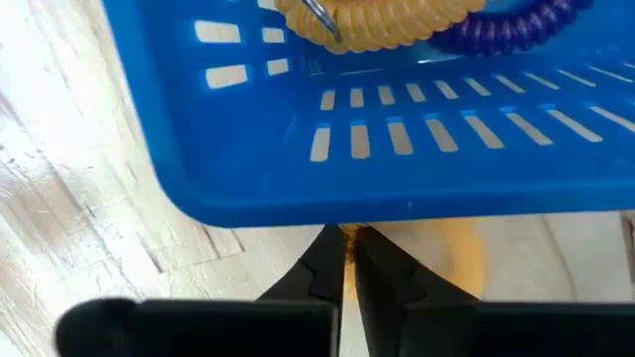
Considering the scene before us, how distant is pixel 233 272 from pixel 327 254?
4.8 centimetres

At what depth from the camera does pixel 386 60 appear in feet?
0.268

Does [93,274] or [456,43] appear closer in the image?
[456,43]

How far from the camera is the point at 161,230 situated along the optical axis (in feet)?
0.358

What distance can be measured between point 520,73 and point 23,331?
20.7cm

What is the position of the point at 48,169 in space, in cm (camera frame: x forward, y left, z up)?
(10.5, 8.8, 0.4)

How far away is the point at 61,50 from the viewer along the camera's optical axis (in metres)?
0.088

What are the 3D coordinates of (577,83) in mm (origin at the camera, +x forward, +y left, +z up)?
(64, -52, 19)

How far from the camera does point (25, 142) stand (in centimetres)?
10.1

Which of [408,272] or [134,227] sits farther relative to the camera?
[134,227]

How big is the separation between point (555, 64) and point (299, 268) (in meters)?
0.075

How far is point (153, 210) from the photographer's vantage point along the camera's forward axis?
106 millimetres

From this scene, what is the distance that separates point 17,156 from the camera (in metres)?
0.104

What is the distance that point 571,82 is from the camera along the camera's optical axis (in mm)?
65

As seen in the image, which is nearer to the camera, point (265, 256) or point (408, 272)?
point (408, 272)

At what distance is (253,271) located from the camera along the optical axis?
11.1 cm

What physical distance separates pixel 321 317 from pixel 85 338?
0.086 feet
